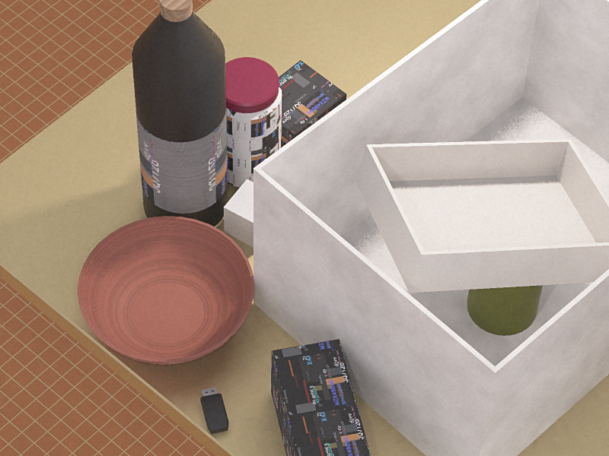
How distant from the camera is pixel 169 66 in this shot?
178.3cm

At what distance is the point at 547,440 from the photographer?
184.8cm

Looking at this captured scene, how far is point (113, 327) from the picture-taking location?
1898 mm

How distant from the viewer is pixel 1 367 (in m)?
2.806

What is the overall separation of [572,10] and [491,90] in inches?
5.32

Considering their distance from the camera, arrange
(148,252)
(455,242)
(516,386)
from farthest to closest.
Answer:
(148,252) → (455,242) → (516,386)

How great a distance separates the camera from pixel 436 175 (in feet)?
6.167

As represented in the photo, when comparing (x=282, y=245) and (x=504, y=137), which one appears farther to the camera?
(x=504, y=137)

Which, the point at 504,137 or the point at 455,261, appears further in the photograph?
the point at 504,137

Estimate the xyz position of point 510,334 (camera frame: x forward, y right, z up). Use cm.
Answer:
(191.3, 20.4, -10.6)

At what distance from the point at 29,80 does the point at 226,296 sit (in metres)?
1.300

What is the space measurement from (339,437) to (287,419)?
0.175 ft

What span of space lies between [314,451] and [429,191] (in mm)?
289

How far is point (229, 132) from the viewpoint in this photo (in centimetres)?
194.4

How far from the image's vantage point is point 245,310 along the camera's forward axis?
187.6 cm

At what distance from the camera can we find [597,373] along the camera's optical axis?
186.3 cm

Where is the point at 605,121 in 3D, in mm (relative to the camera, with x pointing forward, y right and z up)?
(2006, 313, 111)
